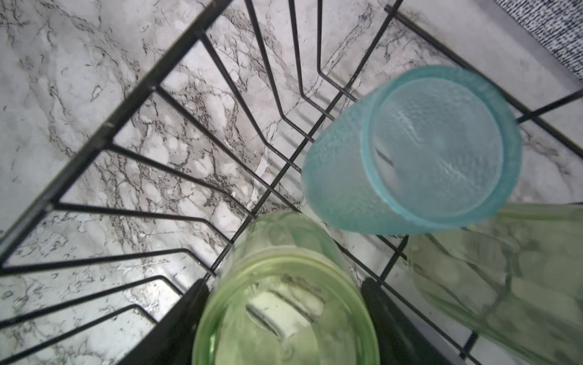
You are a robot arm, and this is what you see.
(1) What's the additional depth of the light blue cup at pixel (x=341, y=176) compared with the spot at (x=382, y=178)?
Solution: around 2.2 cm
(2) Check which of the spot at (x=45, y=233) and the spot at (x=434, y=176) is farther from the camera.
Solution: the spot at (x=45, y=233)
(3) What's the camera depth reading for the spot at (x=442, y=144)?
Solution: around 6.8 cm
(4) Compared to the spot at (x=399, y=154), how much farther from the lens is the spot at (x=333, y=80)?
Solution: around 13.2 cm
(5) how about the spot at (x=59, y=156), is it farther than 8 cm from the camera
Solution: yes
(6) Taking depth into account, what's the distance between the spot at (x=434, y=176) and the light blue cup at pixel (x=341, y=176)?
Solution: around 3.4 cm
